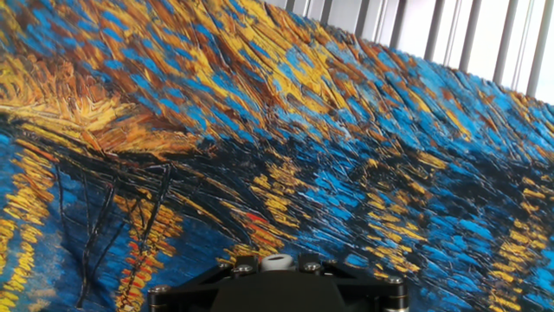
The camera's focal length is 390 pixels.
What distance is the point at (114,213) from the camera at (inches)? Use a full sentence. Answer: From the viewpoint of this photo, the point at (114,213) is 17.5 in away.
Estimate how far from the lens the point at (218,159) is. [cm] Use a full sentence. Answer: Relative to the camera, the point at (218,159) sits at a depth of 44.7 cm.
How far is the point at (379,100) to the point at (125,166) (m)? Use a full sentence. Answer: Taking depth into account, the point at (379,100) and the point at (125,166) are 0.300 m apart.
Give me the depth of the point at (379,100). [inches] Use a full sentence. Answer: The point at (379,100) appears at a camera distance of 17.7 in.
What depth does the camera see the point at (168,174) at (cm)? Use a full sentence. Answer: The point at (168,174) appears at a camera distance of 44.6 cm.
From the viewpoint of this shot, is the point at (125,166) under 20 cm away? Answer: no
